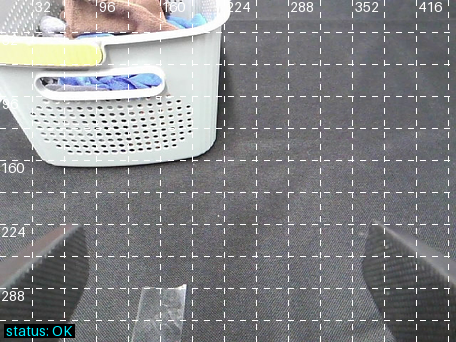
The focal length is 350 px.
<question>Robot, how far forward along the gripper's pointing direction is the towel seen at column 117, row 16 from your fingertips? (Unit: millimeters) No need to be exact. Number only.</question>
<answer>387</answer>
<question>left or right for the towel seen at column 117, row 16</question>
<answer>left</answer>
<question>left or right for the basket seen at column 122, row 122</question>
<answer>left</answer>
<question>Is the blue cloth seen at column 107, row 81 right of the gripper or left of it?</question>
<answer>left</answer>
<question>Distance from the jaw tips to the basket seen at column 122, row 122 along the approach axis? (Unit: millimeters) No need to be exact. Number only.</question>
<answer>266</answer>
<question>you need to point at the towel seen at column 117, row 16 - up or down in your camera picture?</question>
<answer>up</answer>
